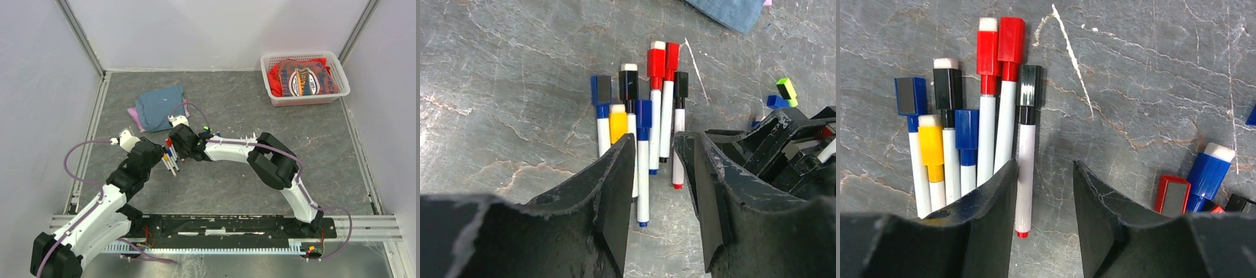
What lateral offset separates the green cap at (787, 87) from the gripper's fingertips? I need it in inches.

Right: 5.5 inches

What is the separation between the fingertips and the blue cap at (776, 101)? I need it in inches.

Roughly 8.6 inches

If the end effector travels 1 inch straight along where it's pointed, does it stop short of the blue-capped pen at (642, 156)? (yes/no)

Yes

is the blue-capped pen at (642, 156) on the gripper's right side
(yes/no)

No

